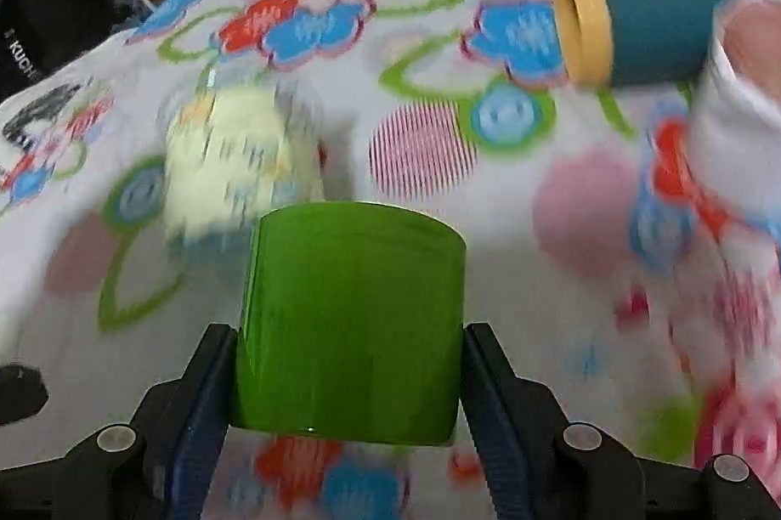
The white paper cup at pixel (755, 148) and the smooth green plastic cup at pixel (353, 313): distance? Answer in centimetres. Approx. 15.9 centimeters
the smooth green plastic cup at pixel (353, 313), width
Answer in centimetres. Approx. 4.5 centimeters
What's the range from the camera to the smooth green plastic cup at pixel (353, 313)? Answer in centimetres. Approx. 9.8 centimeters
